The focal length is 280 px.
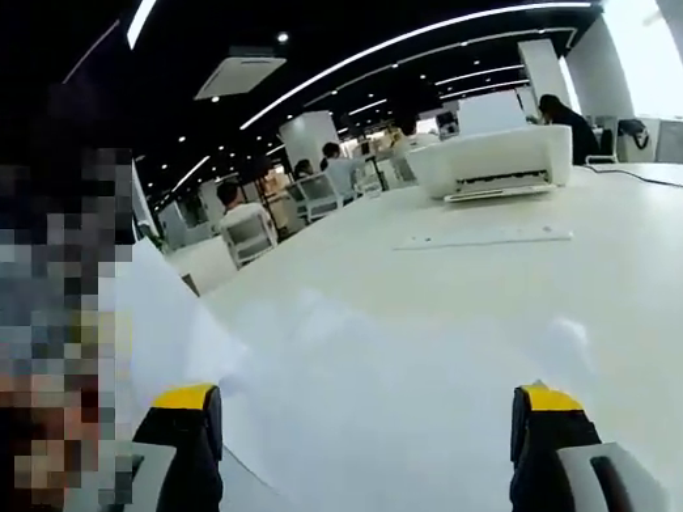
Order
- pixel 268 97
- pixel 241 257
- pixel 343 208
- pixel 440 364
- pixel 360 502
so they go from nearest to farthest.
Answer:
pixel 360 502
pixel 440 364
pixel 343 208
pixel 241 257
pixel 268 97

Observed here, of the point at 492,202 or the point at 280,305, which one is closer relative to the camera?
the point at 280,305

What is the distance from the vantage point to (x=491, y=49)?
3627mm

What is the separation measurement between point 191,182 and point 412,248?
570.6 cm

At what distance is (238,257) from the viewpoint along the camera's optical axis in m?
2.596

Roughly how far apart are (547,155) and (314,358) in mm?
623

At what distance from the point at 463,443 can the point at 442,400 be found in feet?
0.133

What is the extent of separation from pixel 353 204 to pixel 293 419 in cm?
92.0

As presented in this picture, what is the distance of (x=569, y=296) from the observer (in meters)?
0.194

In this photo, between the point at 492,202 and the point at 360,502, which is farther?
the point at 492,202

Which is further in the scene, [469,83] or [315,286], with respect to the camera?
[469,83]

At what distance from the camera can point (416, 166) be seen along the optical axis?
65.9cm

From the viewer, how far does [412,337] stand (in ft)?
0.792

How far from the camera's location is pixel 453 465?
0.115 m

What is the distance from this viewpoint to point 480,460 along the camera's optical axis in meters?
0.110

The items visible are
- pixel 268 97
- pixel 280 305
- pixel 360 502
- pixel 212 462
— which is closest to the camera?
pixel 212 462

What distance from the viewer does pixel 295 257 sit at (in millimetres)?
640

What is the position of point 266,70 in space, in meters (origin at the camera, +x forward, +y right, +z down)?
(2.747, -0.972, -2.275)

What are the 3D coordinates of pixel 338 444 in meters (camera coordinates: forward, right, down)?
(0.158, -0.005, 0.129)

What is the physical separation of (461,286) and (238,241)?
2.558 metres

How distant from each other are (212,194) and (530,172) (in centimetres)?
546.8

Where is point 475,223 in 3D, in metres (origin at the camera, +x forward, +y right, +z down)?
(0.452, 0.239, -0.061)

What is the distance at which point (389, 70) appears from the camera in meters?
4.442
